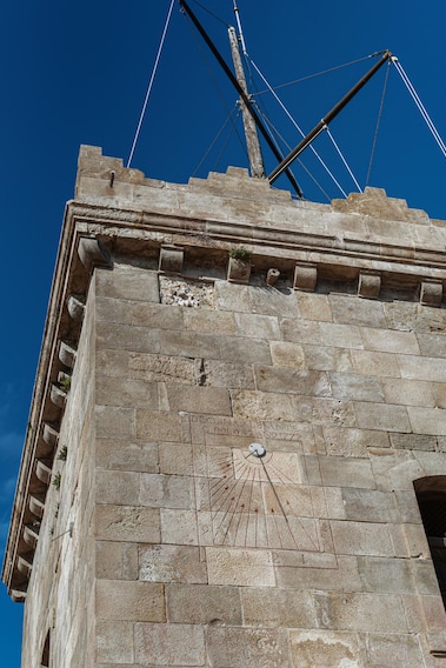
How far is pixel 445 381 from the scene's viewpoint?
881 centimetres

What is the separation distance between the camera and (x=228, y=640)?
21.6 feet

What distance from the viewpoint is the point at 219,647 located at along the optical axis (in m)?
6.54

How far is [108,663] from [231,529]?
4.67 ft

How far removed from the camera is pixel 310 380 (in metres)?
8.42

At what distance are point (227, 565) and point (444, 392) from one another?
9.67 ft

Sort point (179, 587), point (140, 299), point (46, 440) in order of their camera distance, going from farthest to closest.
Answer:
point (46, 440) → point (140, 299) → point (179, 587)

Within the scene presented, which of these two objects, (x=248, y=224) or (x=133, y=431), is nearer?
(x=133, y=431)

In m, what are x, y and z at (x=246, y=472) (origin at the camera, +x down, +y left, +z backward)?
(1.13, -0.19, -7.56)

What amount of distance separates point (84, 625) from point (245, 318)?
3.21 metres

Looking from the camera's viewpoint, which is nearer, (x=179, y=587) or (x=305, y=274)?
(x=179, y=587)

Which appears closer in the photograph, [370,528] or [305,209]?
[370,528]

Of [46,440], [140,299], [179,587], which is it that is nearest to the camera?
[179,587]

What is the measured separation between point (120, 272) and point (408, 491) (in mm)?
3313

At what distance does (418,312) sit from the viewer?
940 centimetres

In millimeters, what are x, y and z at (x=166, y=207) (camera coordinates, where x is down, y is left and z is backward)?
(-1251, 558, -9139)

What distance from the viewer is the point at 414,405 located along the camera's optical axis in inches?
334

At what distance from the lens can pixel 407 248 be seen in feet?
31.2

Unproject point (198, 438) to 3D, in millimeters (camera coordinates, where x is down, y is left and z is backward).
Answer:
(863, 205, -7657)

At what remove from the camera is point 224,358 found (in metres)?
8.33

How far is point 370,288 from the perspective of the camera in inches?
366

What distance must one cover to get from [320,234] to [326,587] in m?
3.71

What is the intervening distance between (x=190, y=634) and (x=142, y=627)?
13.4 inches
